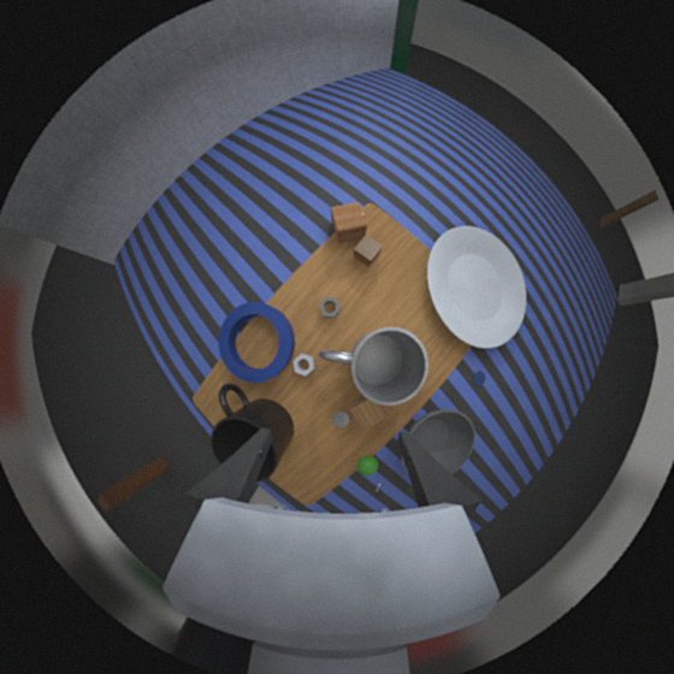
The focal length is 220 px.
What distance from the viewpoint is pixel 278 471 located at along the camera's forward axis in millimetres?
302

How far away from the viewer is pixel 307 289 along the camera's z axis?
12.09 inches

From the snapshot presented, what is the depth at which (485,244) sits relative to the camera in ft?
0.937

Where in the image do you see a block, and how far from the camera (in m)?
(366, 412), 0.266 m

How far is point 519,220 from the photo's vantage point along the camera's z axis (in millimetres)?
298

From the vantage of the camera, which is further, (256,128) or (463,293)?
(256,128)

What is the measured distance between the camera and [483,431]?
0.959 feet

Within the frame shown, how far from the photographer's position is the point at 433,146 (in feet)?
1.010

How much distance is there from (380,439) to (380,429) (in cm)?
1.8

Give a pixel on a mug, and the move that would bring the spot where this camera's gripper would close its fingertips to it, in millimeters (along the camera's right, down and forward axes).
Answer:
[385,365], offset (67, -23, 170)

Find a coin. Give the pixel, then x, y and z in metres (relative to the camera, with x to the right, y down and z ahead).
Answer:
(341, 419), at (0.006, 0.116, 0.299)

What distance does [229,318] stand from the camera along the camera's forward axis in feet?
0.937

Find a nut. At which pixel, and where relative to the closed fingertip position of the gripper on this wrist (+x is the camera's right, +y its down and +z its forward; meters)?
[297, 364], offset (-0.051, -0.025, 0.168)

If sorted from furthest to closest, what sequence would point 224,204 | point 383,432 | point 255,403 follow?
point 224,204
point 383,432
point 255,403

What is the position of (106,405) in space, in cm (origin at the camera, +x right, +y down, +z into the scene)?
(-197.6, 58.3, 110.9)

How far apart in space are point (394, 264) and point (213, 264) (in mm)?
286

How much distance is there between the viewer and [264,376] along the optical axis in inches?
11.09

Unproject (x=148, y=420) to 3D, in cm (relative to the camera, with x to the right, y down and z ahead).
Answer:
(-131.3, 58.3, 108.5)

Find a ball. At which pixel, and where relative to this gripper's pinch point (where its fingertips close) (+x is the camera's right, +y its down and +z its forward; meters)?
[367,465], offset (0.043, 0.115, 0.143)

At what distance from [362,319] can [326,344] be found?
60 mm

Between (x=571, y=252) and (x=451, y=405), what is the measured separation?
1.611 feet

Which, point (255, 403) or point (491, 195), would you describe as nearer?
point (255, 403)
